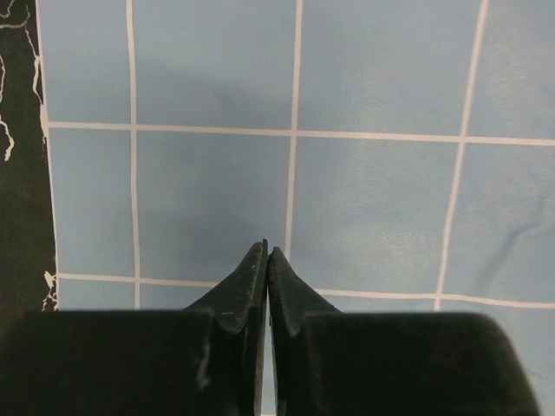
- Work out how far point [208, 284] is from the camera's viewpoint. Use centimetres. Reply in plain English.
- 18.6 centimeters, roughly.
- Tell me the distance from the viewpoint to point [280, 108]. Use centimetres. Reply in plain English.
- 16.7 centimeters or so.
- Point [464, 193] is how far from the camera in centimetres? Reply in plain English.
- Roughly 16.8 centimeters.
- distance camera point [420, 120]
Use centimetres. Reply in plain English.
- The camera is 16.3 centimeters from point [420, 120].
- How far is it from point [57, 235] over to point [208, 284] in centimetres? Reply in plain English.
- ~8.8 centimeters
- how far away is point [515, 51] from the camera in this shot
Use centimetres. Reply in plain English.
- Roughly 15.6 centimeters.
